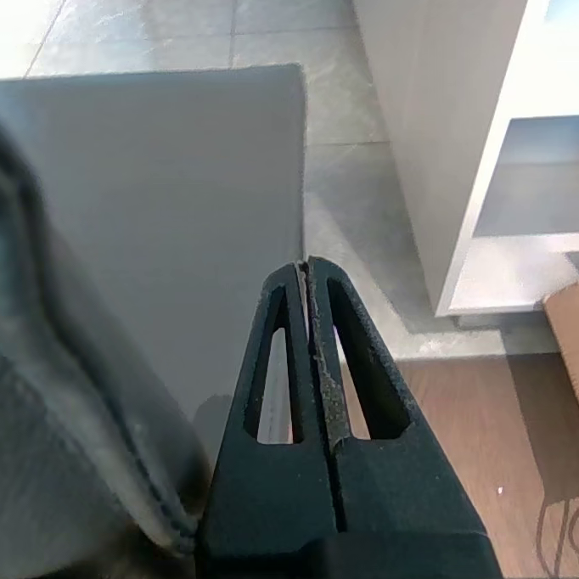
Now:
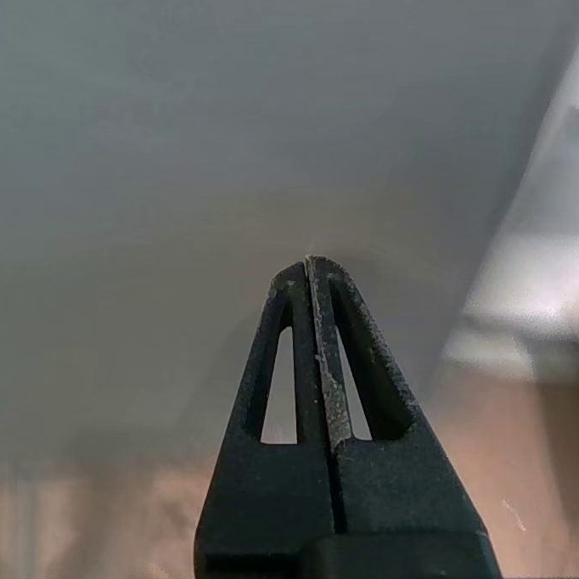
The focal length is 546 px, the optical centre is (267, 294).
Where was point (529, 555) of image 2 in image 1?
[522, 522]
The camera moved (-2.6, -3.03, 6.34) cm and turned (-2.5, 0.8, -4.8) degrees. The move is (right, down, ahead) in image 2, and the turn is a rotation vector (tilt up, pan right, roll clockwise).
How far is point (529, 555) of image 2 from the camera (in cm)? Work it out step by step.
In image 1: (522, 522)
Lens distortion: small
Corrected for the turn = (522, 522) rotated by (2.5, -0.8, 4.8) degrees = (490, 513)
Parallax in y = 513 - 555 = -42 px
Pixels from centre = 513 - 294 = 219 px
Depth = (focal length * move down - pixels from centre * move ahead) / parallax = (546 * (-3.03) - 219 * 6.34) / (-42) = (-1654.38 - 1388.46) / (-42) = -3042.84 / (-42) = 72.4 cm
